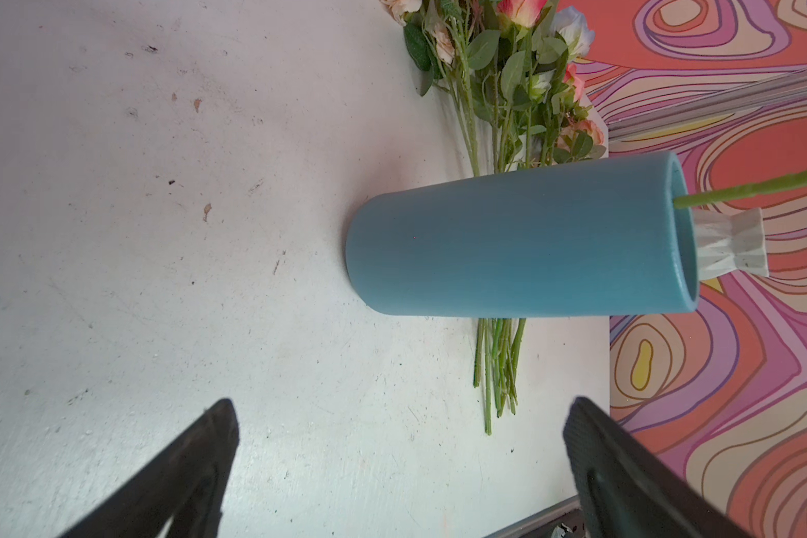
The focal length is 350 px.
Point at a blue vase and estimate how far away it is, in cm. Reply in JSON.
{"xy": [565, 240], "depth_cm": 16.4}
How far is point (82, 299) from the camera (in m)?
0.17
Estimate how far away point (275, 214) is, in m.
0.25
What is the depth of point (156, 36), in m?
0.21
